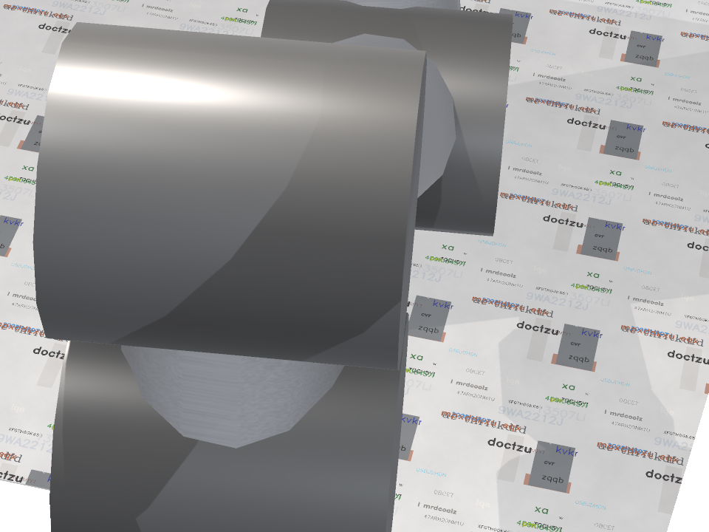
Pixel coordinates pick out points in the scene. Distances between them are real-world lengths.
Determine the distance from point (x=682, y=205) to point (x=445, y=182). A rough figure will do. 1.3 metres
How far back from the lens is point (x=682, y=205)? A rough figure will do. 2.2 metres
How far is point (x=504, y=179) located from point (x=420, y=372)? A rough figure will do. 0.3 metres
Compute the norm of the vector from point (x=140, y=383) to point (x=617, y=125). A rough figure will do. 1.7 metres
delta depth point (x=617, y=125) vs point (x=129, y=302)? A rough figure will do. 1.7 metres
